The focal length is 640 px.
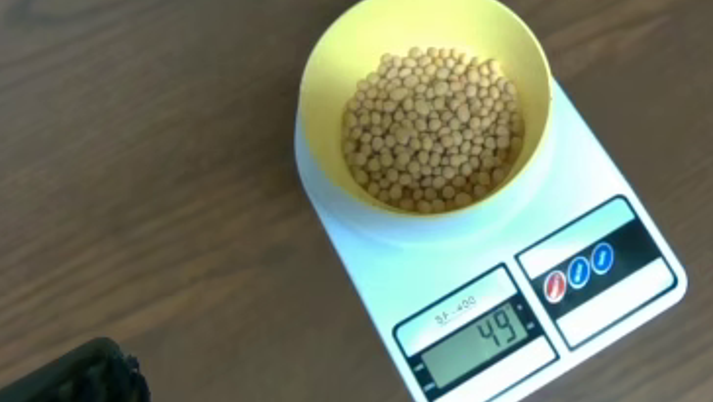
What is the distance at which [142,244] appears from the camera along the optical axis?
0.394 m

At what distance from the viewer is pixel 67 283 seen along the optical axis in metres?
0.397

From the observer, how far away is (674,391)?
314 mm

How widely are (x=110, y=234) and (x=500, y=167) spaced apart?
0.235 meters

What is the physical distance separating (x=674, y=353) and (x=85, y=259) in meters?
0.335

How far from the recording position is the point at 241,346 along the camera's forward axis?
0.366 m

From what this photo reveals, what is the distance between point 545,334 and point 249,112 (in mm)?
220

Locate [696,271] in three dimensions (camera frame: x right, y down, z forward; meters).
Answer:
(0.183, 0.039, 0.327)

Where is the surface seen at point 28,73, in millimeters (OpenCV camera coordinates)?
(-215, -85, 445)

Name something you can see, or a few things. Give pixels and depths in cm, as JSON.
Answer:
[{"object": "dark wood-grain tabletop", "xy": [46, 148], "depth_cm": 42.6}]

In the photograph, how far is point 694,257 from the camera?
0.329 m

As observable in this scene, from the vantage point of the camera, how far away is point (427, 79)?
336 mm

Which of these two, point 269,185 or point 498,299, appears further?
point 269,185

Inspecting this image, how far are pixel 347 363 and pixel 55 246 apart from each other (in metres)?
0.190

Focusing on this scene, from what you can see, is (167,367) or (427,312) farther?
(167,367)

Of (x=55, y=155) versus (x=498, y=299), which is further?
(x=55, y=155)

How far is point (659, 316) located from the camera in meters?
0.325

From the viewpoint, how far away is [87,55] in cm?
44.0
